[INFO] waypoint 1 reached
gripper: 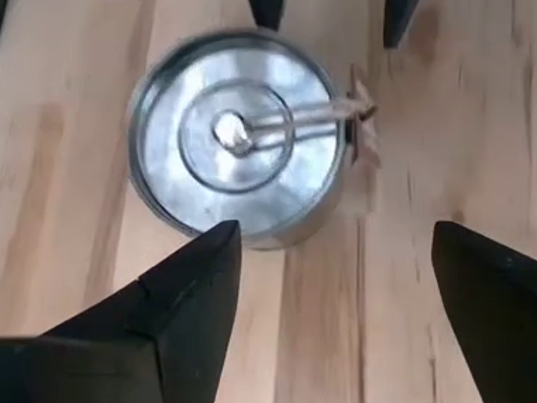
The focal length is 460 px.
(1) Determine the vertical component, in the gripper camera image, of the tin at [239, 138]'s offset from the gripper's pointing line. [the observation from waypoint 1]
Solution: up: 0.009 meters
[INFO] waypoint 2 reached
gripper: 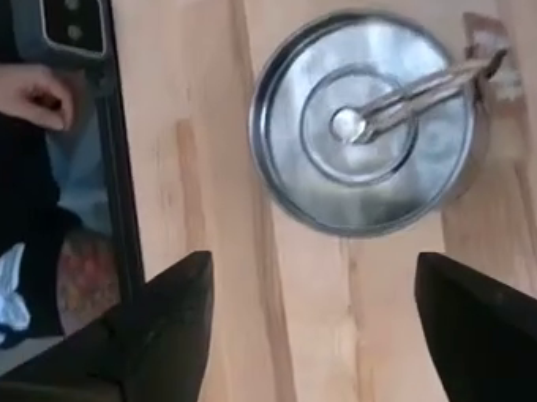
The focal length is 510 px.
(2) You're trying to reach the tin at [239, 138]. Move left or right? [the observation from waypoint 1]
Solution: left
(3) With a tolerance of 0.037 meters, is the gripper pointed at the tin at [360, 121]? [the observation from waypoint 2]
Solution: yes
